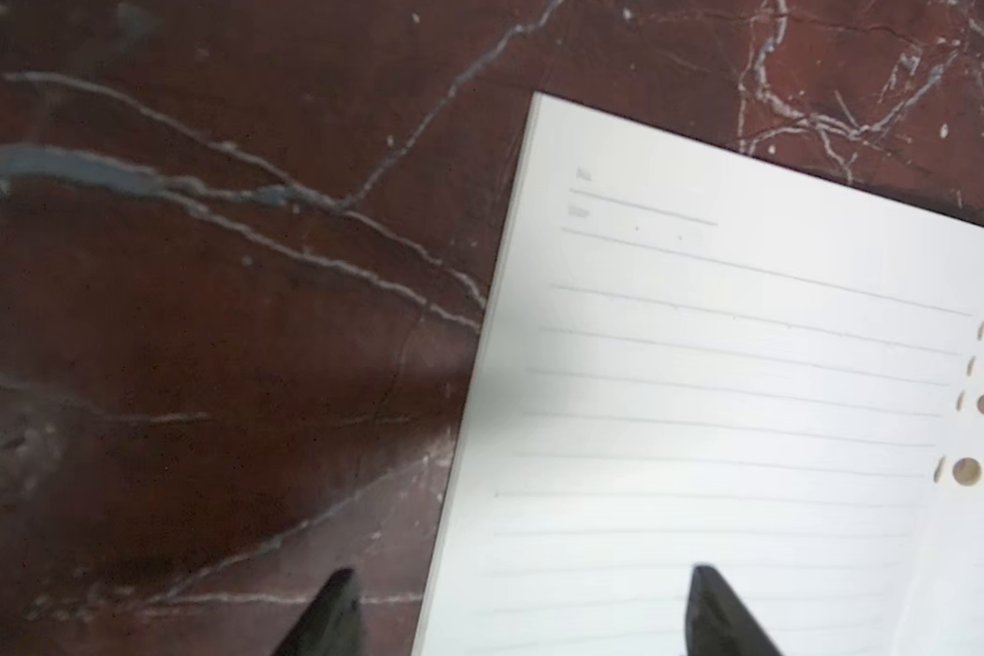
With x growing to the right, is centre_x minus the notebook located at (845, 397)'s x less than zero? Answer: yes
Should the camera pan left to bring the notebook located at (845, 397) to the centre of the shot? Answer: no
